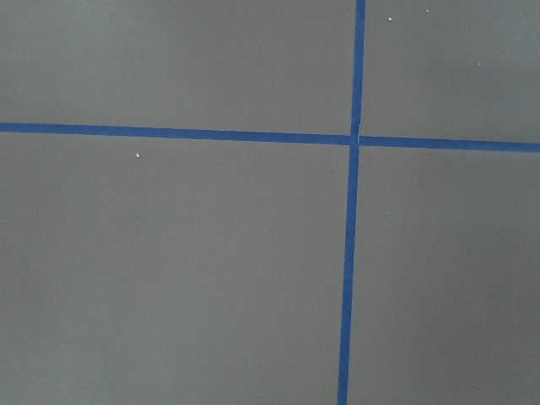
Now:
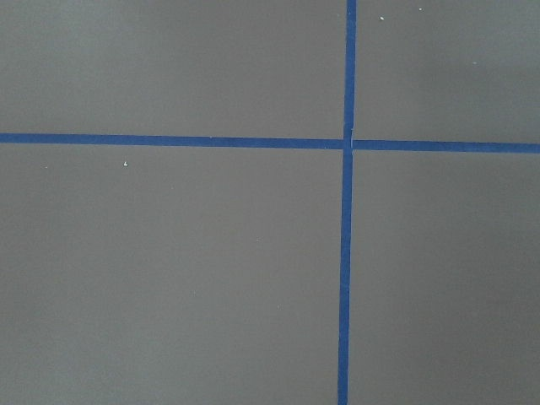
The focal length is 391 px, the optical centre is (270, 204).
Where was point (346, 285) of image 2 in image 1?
[350, 277]
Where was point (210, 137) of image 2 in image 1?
[220, 131]
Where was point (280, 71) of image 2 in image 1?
[290, 68]
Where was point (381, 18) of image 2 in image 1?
[389, 18]
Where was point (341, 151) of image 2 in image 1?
[348, 147]
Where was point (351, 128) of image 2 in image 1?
[358, 125]
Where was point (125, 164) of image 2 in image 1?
[137, 155]
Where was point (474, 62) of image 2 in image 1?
[478, 63]
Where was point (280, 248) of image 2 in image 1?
[287, 240]
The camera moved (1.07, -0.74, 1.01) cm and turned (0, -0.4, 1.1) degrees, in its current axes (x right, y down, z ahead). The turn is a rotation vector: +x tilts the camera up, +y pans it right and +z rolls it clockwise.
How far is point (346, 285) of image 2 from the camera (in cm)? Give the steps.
Same point in image 1: (350, 277)
Lens distortion: small
Corrected for the turn = (350, 277) rotated by (0, 0.4, -1.1) degrees = (354, 276)
Disparity in y = 276 - 285 = -9 px, too small to triangulate
Estimated depth ≈ 39.2 cm
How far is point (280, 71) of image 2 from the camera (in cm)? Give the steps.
Same point in image 1: (290, 68)
Lens distortion: small
Corrected for the turn = (290, 68) rotated by (0, 0.4, -1.1) degrees = (290, 68)
Disparity in x = 290 - 280 = 10 px
Pixels from centre = 290 - 270 = 20 px
Depth = (focal length × move right - pixels from centre × move ahead) / disparity = (391 × 1.07 - 20 × 1.01) / 10 = (418.37 - 20.2) / 10 = 398.17 / 10 = 39.8 cm
